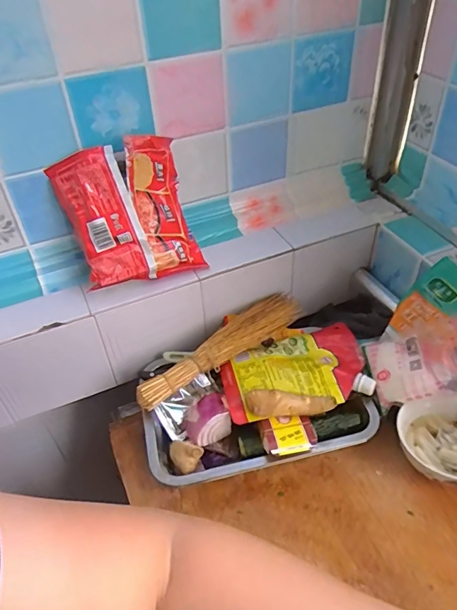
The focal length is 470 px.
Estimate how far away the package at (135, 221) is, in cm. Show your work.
Edge pixels: (125, 136), (166, 276)
True size across the line of sight: about 18.9 cm
Size in the image = sqrt((166 - 125)^2 + (276 - 136)^2) = 146 px
Depth = focal length * true size / size in the image = 470 * 18.9 / 146 = 60.8 cm
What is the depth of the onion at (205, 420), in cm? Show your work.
Edge pixels: (185, 431), (228, 410)
True size across the line of sight: about 6.2 cm
Size in the image = sqrt((228 - 185)^2 + (431 - 410)^2) = 48 px
Depth = focal length * true size / size in the image = 470 * 6.2 / 48 = 60.7 cm
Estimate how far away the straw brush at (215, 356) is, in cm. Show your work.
Edge pixels: (136, 396), (296, 301)
True size across the line of sight: about 26.2 cm
Size in the image = sqrt((296 - 136)^2 + (396 - 301)^2) = 186 px
Depth = focal length * true size / size in the image = 470 * 26.2 / 186 = 66.2 cm
